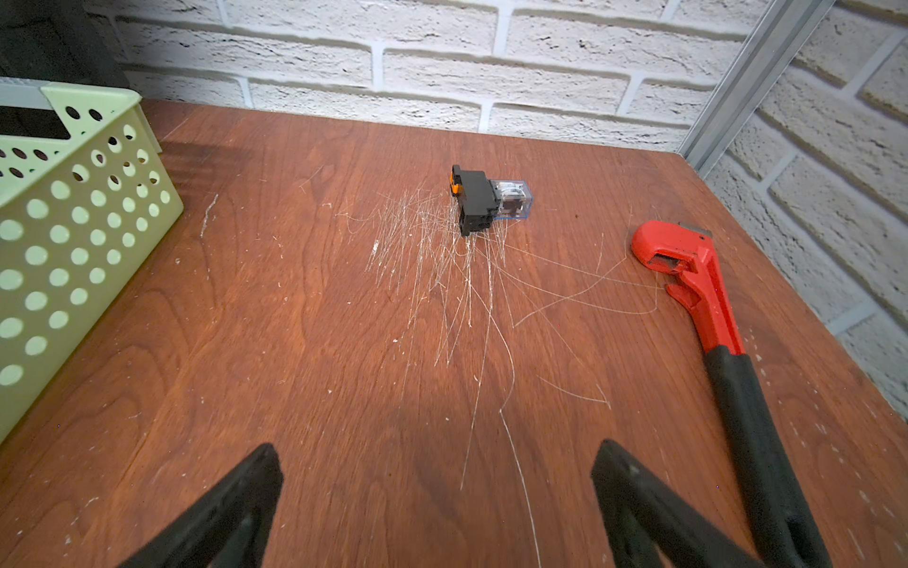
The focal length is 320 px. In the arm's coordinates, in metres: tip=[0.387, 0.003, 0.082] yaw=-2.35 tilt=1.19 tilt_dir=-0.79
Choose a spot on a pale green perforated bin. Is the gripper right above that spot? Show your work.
Pale green perforated bin: pixel (90, 199)
Going straight down, the gripper lands at: (438, 507)
Error right in the image ≈ -0.214 m
Error up in the image ≈ 0.133 m
Image right, in the arm's axes = (cos(yaw), sin(yaw)) = (cos(-2.35), sin(-2.35)) = (-0.703, -0.711)
Image up, in the arm's axes = (-sin(yaw), cos(yaw)) = (0.711, -0.703)
Move = error right × image right + error up × image up = -0.214 × (-0.703, -0.711) + 0.133 × (0.711, -0.703) = (0.245, 0.059) m
Target = tip + move = (0.387, 0.003) + (0.245, 0.059) = (0.632, 0.062) m
Distance to move = √(0.245² + 0.059²) = 0.252 m
Lined up (within 0.02 m)? 0.252 ≥ 0.02, so no
